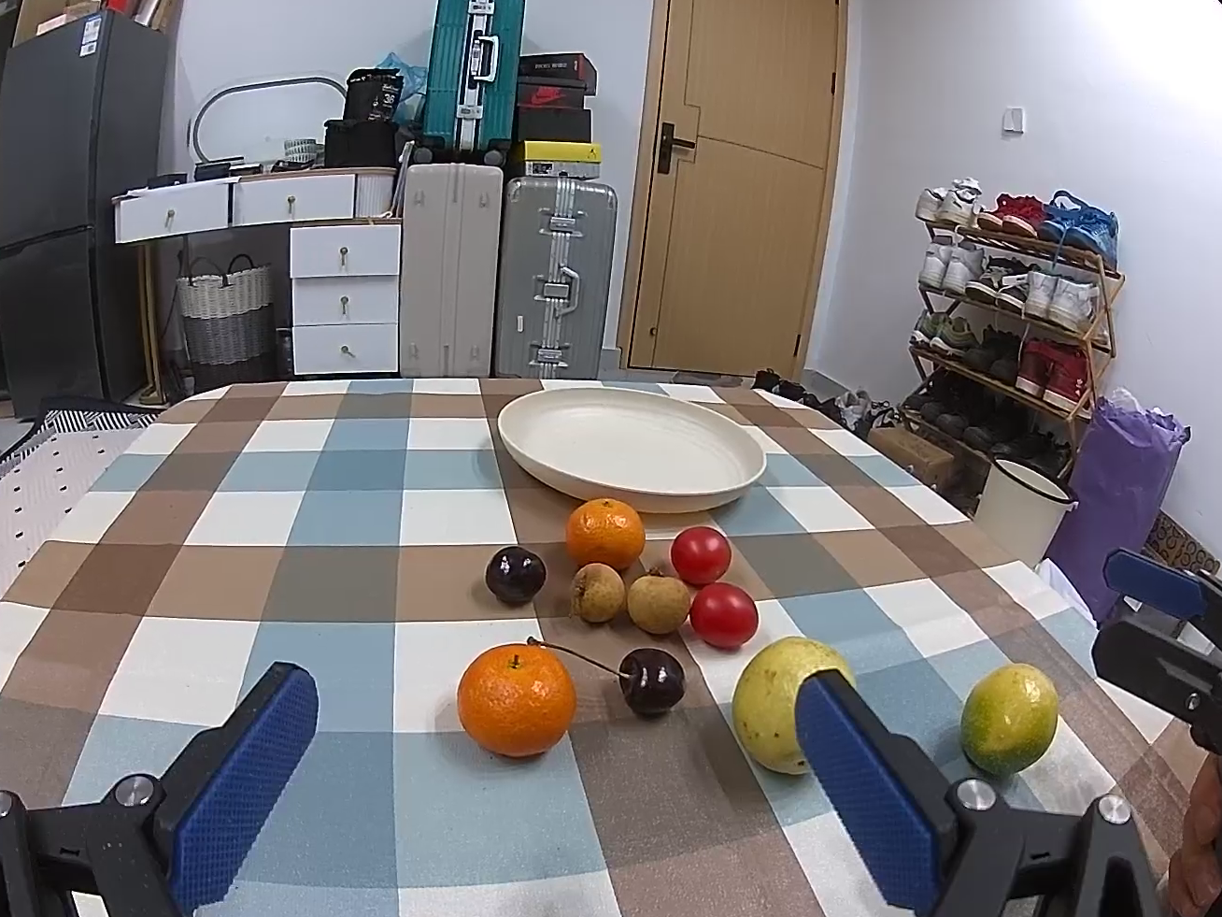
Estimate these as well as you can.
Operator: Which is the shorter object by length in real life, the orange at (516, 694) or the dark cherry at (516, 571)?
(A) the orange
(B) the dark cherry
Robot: (B)
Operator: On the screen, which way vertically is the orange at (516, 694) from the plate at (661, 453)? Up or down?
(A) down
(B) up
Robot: (A)
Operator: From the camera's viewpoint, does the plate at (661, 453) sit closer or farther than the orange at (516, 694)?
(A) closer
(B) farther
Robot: (B)
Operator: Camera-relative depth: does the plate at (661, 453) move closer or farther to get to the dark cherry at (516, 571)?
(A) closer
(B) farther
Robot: (A)
